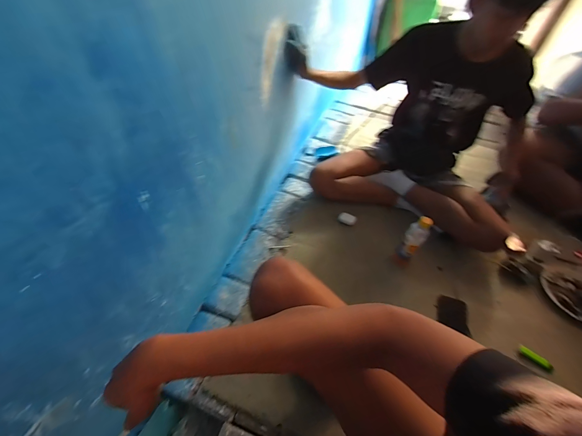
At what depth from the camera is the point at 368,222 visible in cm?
106.1

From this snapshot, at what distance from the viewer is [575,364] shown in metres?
0.739

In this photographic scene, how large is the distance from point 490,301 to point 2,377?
1.114 meters

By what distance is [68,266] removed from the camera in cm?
40.7

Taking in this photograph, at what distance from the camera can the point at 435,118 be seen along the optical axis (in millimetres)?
1012

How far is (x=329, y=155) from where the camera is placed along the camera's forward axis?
4.343 feet

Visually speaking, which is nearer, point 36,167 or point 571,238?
point 36,167

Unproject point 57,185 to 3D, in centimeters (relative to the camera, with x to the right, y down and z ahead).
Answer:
(-30.0, -4.2, 35.8)

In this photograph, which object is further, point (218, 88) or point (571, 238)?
point (571, 238)

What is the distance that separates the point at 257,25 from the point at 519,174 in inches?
44.82

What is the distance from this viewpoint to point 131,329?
1.865ft

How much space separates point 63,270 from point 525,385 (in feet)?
1.762

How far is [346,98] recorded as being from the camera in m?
1.709

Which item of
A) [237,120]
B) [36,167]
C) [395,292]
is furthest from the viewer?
[395,292]

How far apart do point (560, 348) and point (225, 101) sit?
109.5 centimetres

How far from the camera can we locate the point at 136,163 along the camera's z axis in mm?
463

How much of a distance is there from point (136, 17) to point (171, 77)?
93 mm

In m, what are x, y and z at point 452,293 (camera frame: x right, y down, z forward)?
(0.516, 0.244, 0.893)

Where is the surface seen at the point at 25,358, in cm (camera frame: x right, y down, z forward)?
(-36.3, 19.2, 38.0)

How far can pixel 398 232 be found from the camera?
1.038 meters

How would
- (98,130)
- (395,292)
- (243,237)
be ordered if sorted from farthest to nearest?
1. (243,237)
2. (395,292)
3. (98,130)

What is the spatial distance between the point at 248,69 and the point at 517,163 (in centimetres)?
111.1
